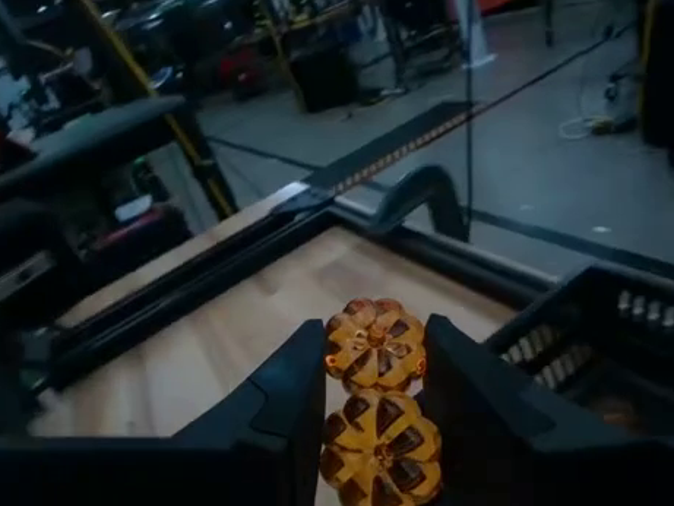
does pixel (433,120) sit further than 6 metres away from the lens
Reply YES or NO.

NO

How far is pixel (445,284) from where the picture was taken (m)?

~0.342 metres

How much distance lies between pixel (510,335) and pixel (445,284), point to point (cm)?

~12.3 centimetres

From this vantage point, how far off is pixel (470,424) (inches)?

~3.0 inches

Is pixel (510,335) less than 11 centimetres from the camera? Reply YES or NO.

NO

